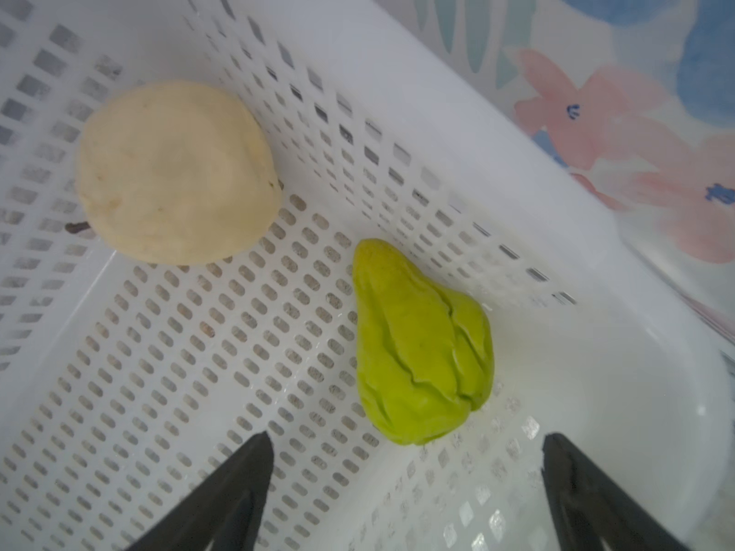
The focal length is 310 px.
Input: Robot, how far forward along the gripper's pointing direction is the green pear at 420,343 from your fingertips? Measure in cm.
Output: 3.8 centimetres
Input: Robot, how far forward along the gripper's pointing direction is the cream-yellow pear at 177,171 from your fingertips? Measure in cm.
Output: 5.9 centimetres
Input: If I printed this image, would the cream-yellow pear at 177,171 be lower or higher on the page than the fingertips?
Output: higher
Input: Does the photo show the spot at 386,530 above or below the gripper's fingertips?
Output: below
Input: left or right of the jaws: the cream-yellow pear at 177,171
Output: left
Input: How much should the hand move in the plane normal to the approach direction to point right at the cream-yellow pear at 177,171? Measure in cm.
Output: left 9.1 centimetres / up 6.8 centimetres
